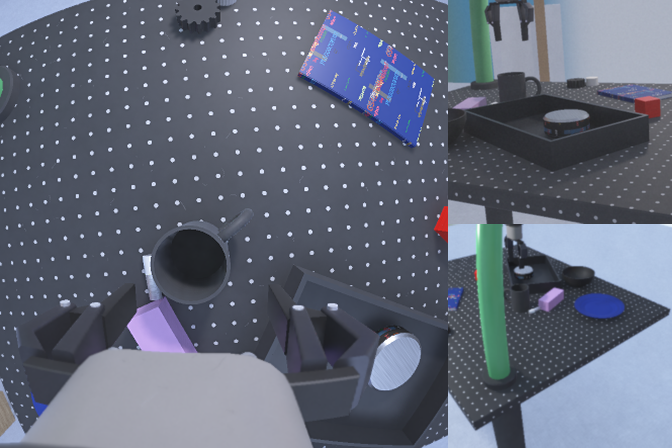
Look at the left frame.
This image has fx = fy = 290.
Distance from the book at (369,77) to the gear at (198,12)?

21.8 cm

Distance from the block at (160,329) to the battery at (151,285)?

4.9 cm

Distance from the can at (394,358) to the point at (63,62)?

56.3 cm

